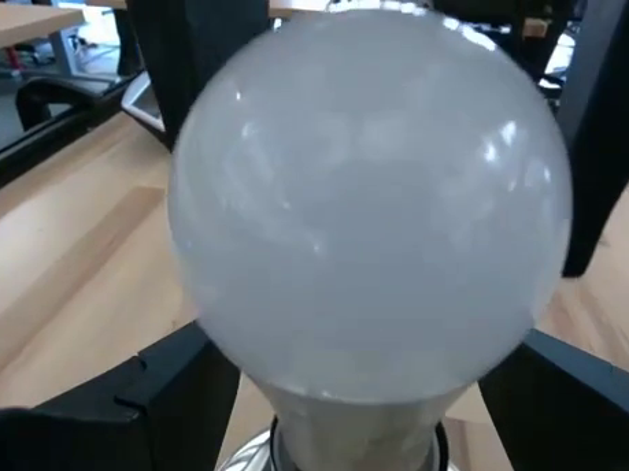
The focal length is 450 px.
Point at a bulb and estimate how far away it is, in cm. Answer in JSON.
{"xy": [370, 192], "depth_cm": 4.9}
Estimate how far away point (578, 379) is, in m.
0.068
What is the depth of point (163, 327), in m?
0.235
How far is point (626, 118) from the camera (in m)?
0.062
